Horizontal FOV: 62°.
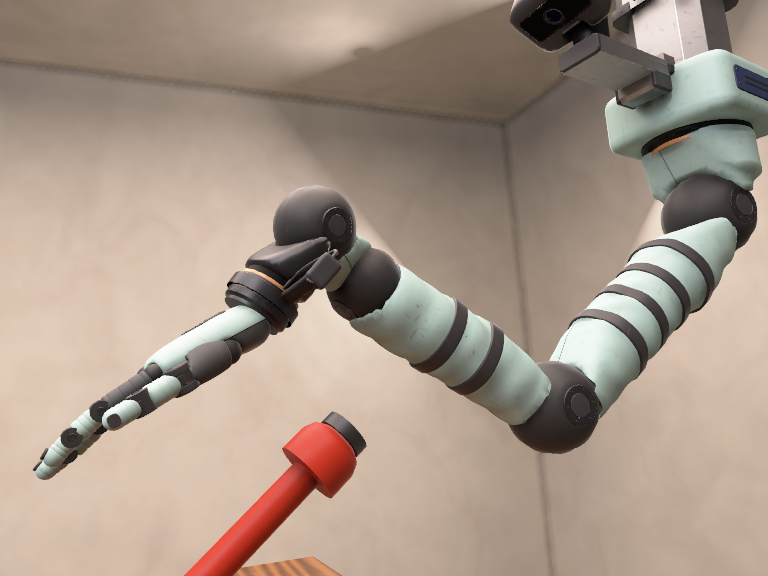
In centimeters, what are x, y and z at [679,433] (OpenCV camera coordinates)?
(136.5, 67.2, 297.5)

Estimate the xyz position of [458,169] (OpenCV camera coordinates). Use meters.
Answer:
(0.476, -0.757, 4.117)

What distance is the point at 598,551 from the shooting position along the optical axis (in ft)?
11.362

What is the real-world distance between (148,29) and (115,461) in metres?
2.040

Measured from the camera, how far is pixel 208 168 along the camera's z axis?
137.40 inches

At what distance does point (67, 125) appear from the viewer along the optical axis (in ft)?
10.672

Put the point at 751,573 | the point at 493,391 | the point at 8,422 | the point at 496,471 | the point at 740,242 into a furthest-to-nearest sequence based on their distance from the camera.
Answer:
the point at 496,471 > the point at 8,422 > the point at 751,573 > the point at 740,242 > the point at 493,391

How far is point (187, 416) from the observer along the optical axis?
320.5cm

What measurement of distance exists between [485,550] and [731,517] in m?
1.410

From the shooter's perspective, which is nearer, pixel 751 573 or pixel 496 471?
pixel 751 573

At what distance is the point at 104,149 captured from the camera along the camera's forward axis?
3.300 meters

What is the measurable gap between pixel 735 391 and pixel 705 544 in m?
0.711

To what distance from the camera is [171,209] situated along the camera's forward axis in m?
3.371

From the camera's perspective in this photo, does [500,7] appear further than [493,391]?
Yes

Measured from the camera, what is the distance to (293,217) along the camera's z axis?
0.559m

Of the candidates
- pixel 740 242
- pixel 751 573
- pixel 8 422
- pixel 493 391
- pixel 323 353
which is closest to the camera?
pixel 493 391

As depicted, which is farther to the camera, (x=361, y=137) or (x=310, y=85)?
(x=361, y=137)

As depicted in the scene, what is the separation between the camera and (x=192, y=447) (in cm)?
318.6

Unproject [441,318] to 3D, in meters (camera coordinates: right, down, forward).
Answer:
(0.055, 0.029, 0.615)

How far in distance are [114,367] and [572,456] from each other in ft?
8.220

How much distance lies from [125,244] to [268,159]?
0.910 m

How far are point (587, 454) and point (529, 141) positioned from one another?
1924 mm

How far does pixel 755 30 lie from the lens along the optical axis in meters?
2.637
